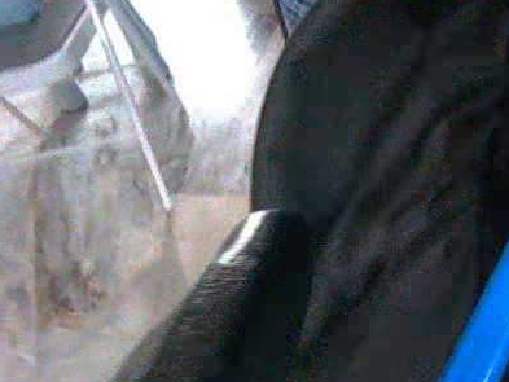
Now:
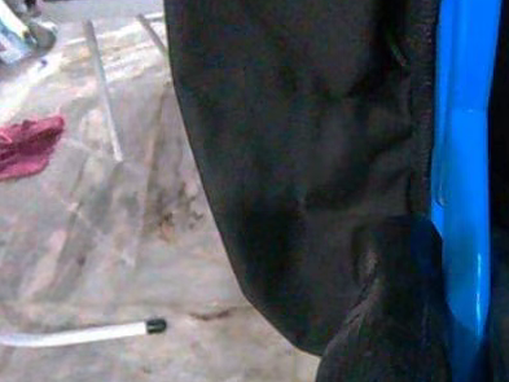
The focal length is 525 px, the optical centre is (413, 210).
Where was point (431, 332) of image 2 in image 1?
on the gripper
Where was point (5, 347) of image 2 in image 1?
out of view
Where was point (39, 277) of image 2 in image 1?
out of view
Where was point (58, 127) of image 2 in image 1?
out of view
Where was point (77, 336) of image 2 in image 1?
out of view
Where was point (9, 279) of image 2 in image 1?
out of view
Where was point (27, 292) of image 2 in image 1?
out of view
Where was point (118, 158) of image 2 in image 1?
out of view
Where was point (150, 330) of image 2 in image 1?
out of view
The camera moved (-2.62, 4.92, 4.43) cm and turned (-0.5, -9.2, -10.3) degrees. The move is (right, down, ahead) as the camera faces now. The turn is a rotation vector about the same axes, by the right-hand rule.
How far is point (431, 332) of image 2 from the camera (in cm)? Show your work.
Match in image 1: it moves with the camera, so can't triangulate
Depth ≈ 6.4 cm
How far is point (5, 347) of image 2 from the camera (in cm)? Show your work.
Match in image 1: out of view, so can't triangulate
Depth ≈ 95.2 cm
